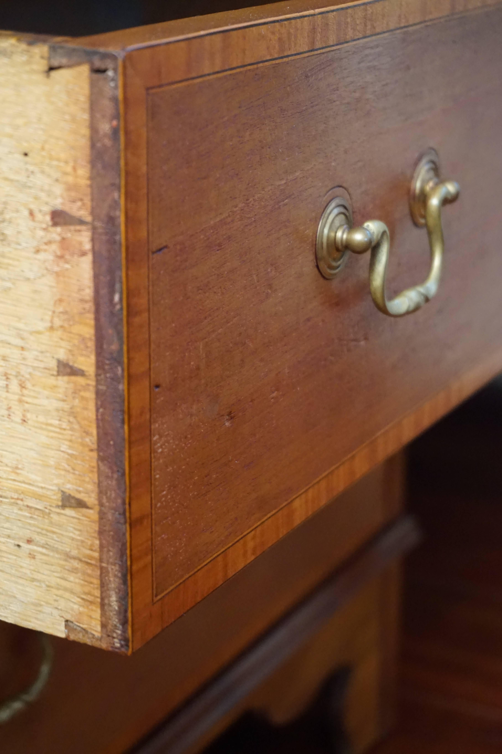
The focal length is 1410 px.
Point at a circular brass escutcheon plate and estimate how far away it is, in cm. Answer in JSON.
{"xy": [329, 234], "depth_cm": 45.8}
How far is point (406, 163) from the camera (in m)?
0.502
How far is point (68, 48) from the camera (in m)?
0.367
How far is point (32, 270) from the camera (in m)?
0.388
